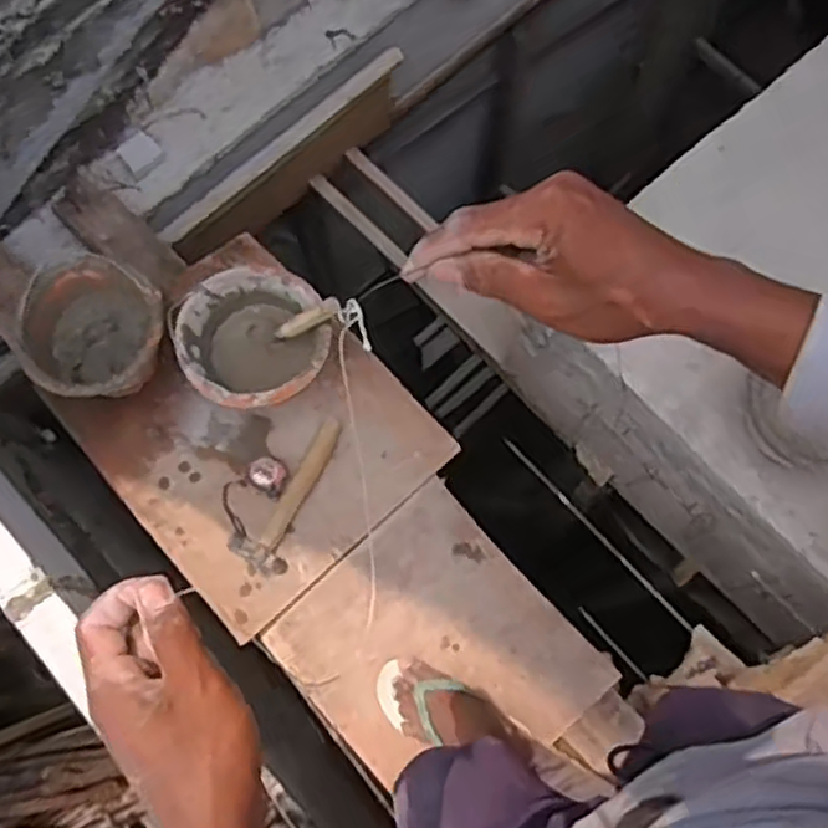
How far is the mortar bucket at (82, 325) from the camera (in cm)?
151.2
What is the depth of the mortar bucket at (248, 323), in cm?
148.4
